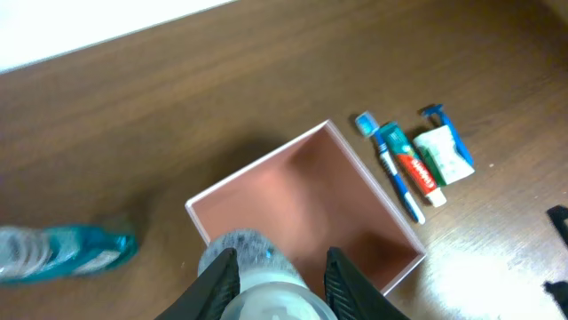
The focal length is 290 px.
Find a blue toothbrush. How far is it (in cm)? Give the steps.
Pixel: (366, 123)
Edge pixels: (360, 114), (424, 221)
Apparent size = √((424 − 360)² + (221 − 114)²) = 125 px
Actual size ≈ 18.8 cm
Depth = focal length × actual size ÷ apparent size = 290 × 18.8 ÷ 125 = 43.6 cm
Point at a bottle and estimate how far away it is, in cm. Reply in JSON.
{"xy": [69, 250], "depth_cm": 22.8}
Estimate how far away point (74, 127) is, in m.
0.397
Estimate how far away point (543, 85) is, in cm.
57.0
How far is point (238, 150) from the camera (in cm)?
42.3
